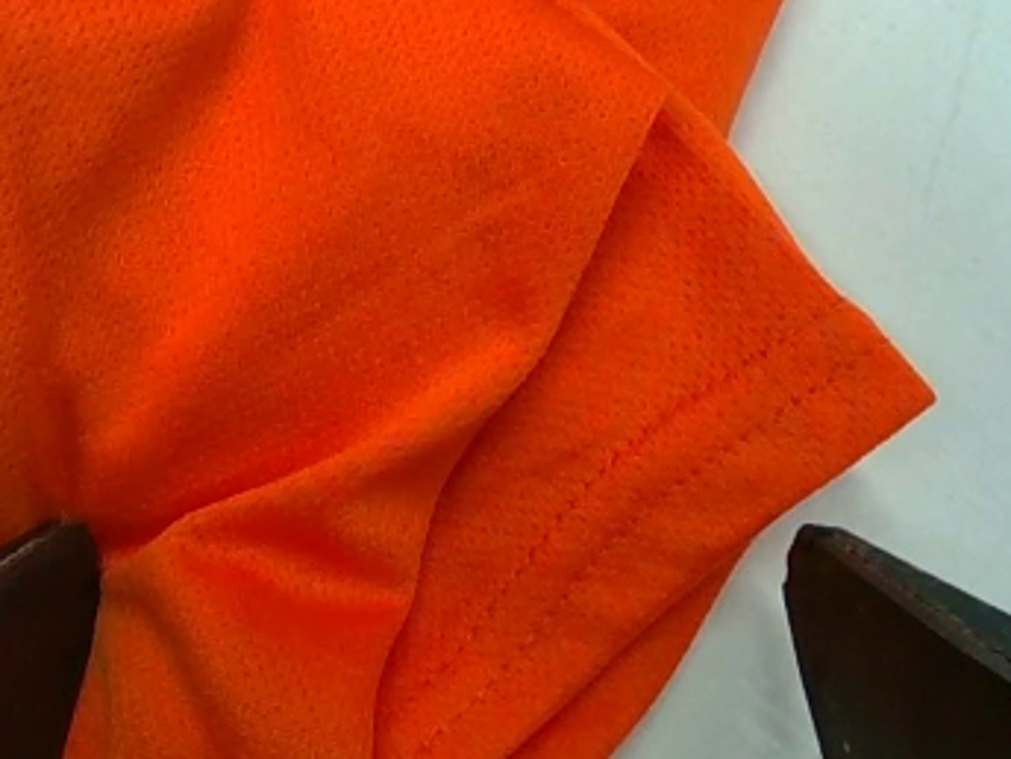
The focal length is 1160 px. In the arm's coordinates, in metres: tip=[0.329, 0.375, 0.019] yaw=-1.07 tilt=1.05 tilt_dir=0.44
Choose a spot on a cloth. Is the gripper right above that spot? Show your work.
Cloth: pixel (160, 116)
Going straight down, the gripper lands at: (433, 551)
Offset right in the picture ≈ -0.033 m
Offset up in the picture ≈ 0.046 m
Picture right, in the arm's axes = (cos(yaw), sin(yaw)) = (cos(-1.07), sin(-1.07)) = (0.480, -0.877)
Picture up, in the arm's axes = (-sin(yaw), cos(yaw)) = (0.877, 0.480)
Move = offset right * picture right + offset up * picture up = -0.033 * (0.480, -0.877) + 0.046 * (0.877, 0.480) = (0.025, 0.051) m
New position = tip + move = (0.329, 0.375) + (0.025, 0.051) = (0.354, 0.426) m
Distance to move = sqrt(0.025^2 + 0.051^2) = 0.057 m
Lined up (within 0.02 m)? 0.057 >= 0.02, so no
